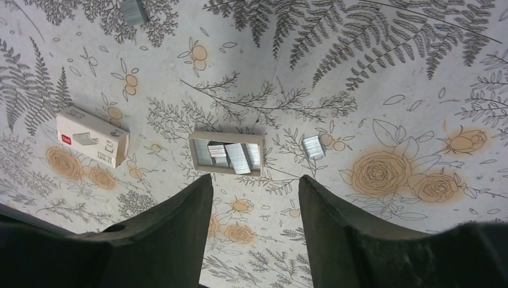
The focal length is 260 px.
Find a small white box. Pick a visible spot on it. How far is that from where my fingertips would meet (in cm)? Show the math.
Where the fingertips would meet: at (255, 179), depth ≈ 14.9 cm
Small white box: at (96, 138), depth ≈ 20.9 cm
Ahead = object depth - fingertip depth = 20.9 - 14.9 = 6.0 cm
Right of the fingertips ≈ -12.9 cm
Down from the fingertips ≈ -2.5 cm
Straight-line distance = √(ahead² + right² + down²) = √(6.0² + (-12.9)² + (-2.5)²) = 14.4 cm
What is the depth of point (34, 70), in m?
0.207
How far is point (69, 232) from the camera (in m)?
0.322
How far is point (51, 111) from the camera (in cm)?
22.6
